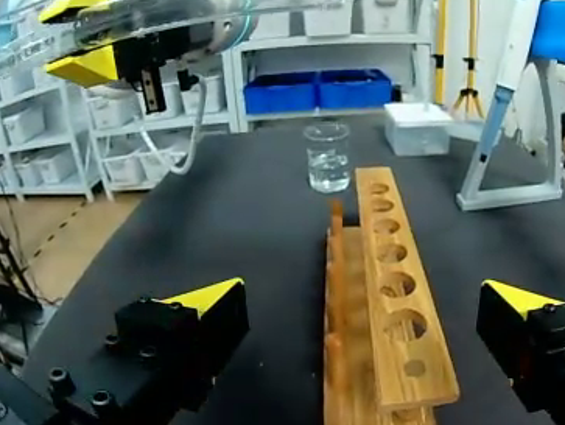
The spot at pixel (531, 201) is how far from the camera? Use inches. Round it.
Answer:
14 in.
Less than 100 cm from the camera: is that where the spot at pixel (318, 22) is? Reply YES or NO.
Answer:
NO.
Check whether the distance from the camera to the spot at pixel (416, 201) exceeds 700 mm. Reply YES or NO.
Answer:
NO.
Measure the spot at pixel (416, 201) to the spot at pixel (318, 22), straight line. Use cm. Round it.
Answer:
148 cm.
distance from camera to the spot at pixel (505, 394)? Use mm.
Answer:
164 mm.
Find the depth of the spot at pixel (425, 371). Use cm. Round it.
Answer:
12 cm.
